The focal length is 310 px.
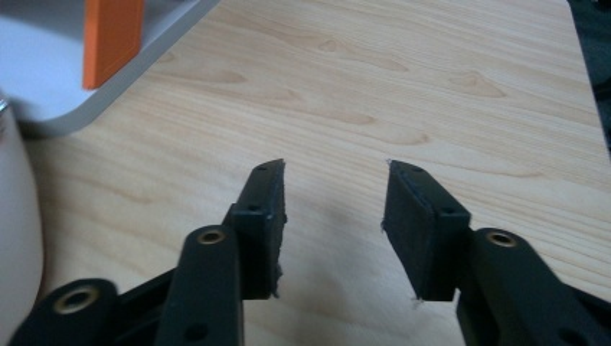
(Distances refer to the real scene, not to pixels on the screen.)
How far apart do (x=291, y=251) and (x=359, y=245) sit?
0.102ft

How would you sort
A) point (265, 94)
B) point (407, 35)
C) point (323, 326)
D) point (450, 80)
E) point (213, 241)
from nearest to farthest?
point (213, 241), point (323, 326), point (265, 94), point (450, 80), point (407, 35)

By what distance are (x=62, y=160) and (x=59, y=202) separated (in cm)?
2.4

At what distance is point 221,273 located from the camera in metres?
0.060

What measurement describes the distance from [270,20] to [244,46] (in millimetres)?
37

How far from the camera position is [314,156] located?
0.550 ft

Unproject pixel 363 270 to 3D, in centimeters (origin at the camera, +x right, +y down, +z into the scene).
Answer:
(2.6, 4.2, 13.7)

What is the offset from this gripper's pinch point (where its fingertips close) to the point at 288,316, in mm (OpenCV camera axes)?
(-15, 48, 11)

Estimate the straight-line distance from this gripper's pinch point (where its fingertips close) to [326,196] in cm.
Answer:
4.3

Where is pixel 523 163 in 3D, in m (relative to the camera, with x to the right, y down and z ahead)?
(0.126, -0.006, 0.178)

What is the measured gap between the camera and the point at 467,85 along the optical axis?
0.694 ft

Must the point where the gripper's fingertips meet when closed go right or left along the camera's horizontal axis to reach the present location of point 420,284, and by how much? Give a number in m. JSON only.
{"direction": "right", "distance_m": 0.021}

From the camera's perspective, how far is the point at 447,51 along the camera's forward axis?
0.761 feet

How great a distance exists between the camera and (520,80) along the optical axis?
0.721 feet

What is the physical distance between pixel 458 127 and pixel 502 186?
1.70 inches

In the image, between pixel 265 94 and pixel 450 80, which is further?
pixel 450 80

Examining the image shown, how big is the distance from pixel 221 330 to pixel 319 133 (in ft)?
0.455

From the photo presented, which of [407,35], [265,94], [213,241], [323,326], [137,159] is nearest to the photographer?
[213,241]

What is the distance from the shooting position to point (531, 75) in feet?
0.733

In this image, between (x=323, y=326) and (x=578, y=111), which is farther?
(x=578, y=111)

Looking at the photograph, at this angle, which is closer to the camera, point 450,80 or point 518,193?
point 518,193

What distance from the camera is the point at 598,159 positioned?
0.184m

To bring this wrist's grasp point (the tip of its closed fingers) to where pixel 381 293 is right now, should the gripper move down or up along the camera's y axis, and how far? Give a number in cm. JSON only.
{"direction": "down", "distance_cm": 4.2}

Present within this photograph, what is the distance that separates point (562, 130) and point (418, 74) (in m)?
0.096

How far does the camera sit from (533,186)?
0.170 m

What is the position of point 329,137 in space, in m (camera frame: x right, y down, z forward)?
(0.014, -0.020, 0.176)

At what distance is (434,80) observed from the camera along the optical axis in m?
0.212
